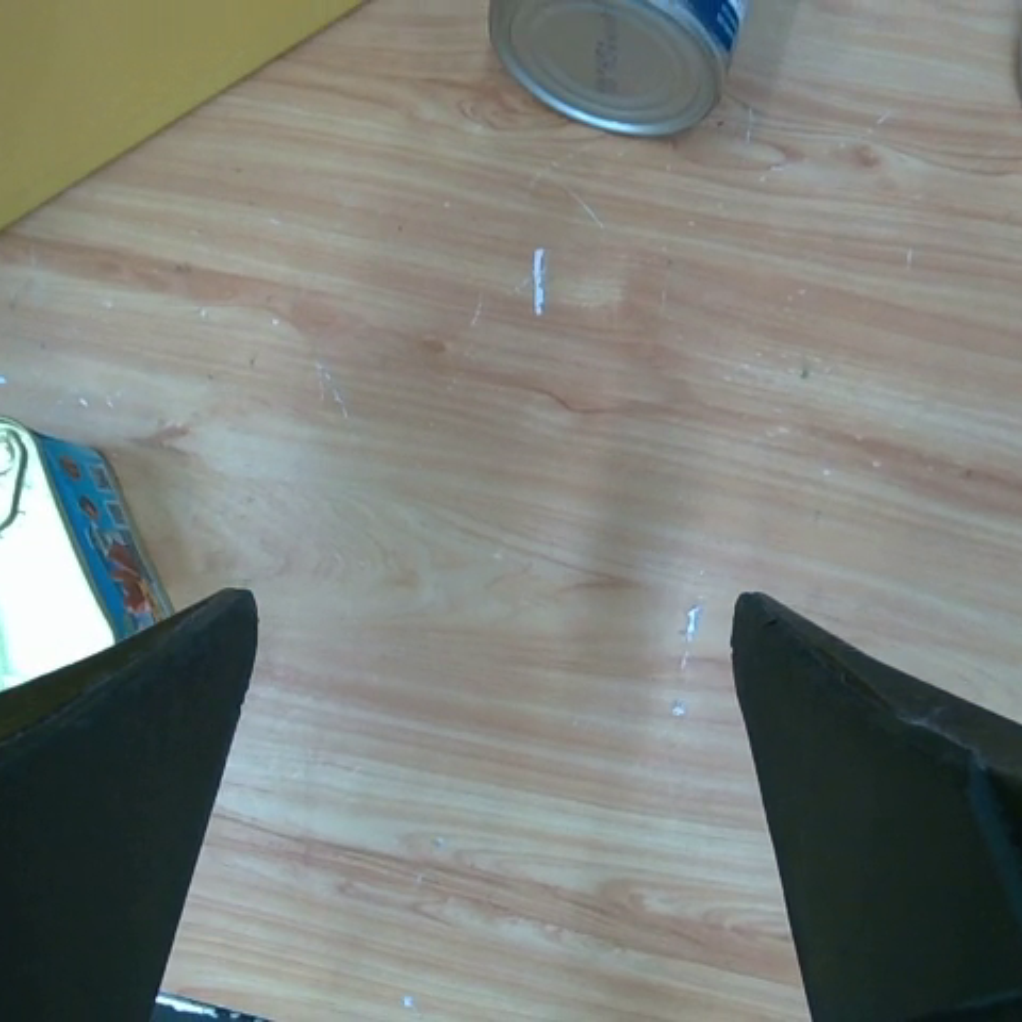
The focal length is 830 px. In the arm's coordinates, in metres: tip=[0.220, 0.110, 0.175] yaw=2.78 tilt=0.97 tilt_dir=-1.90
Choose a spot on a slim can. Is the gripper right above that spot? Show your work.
Slim can: pixel (624, 64)
Where the gripper would land: (527, 603)
Gap right in the image ≈ 0.034 m
Gap up in the image ≈ 0.183 m
Image right, in the arm's axes = (cos(yaw), sin(yaw)) = (cos(2.78), sin(2.78)) = (-0.935, 0.354)
Image up, in the arm's axes = (-sin(yaw), cos(yaw)) = (-0.354, -0.935)
Move = gap right * image right + gap up * image up = 0.034 * (-0.935, 0.354) + 0.183 * (-0.354, -0.935) = (-0.097, -0.159) m
New position = tip + move = (0.220, 0.110) + (-0.097, -0.159) = (0.123, -0.049) m
Distance to move = sqrt((-0.097)^2 + (-0.159)^2) = 0.186 m
Lined up (within 0.02 m)? 0.186 >= 0.02, so no
